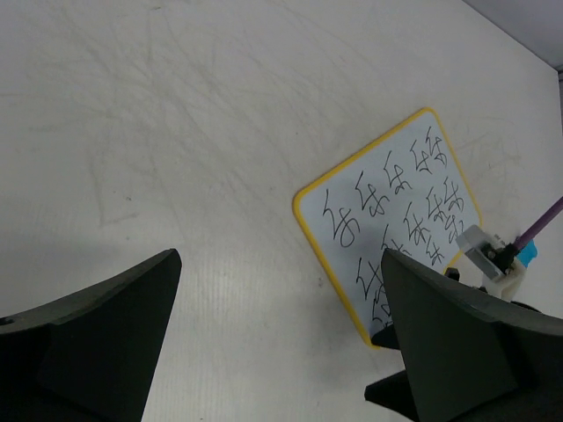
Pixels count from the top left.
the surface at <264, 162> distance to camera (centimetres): 35.6
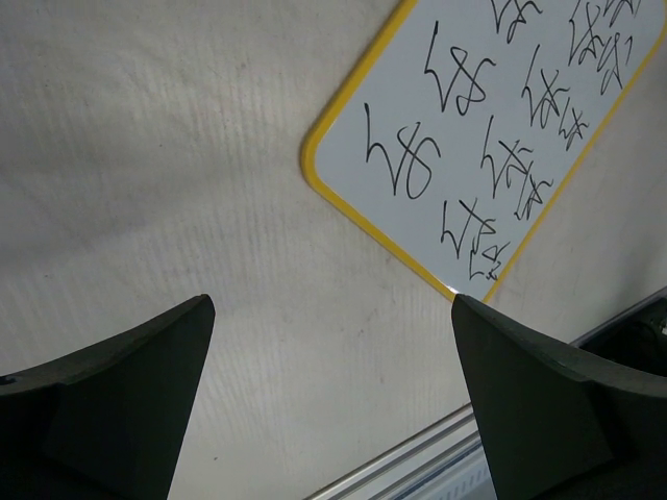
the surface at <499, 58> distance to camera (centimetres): 25.4
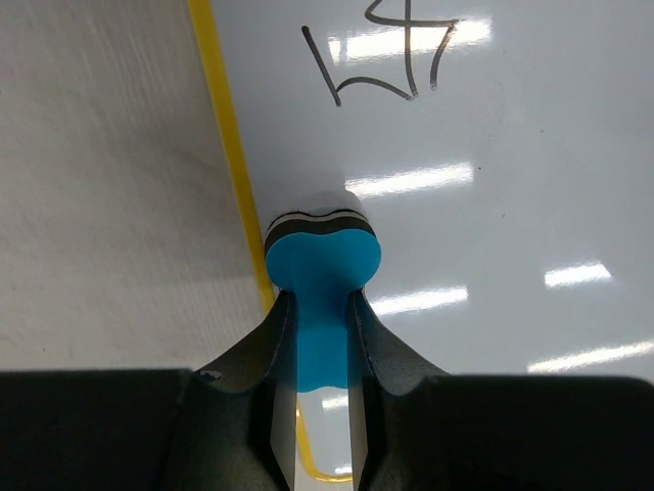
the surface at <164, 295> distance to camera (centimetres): 16.1
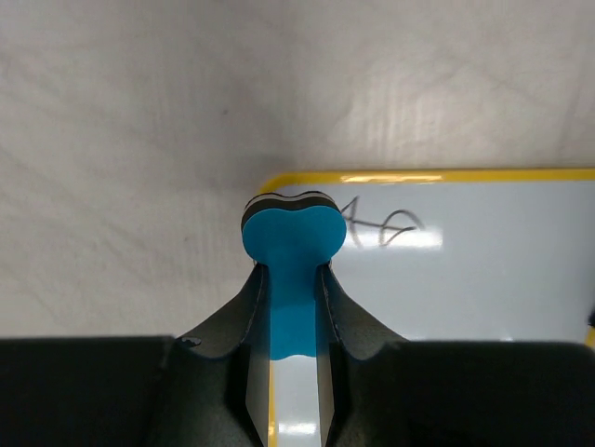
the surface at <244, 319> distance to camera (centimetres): 8.8
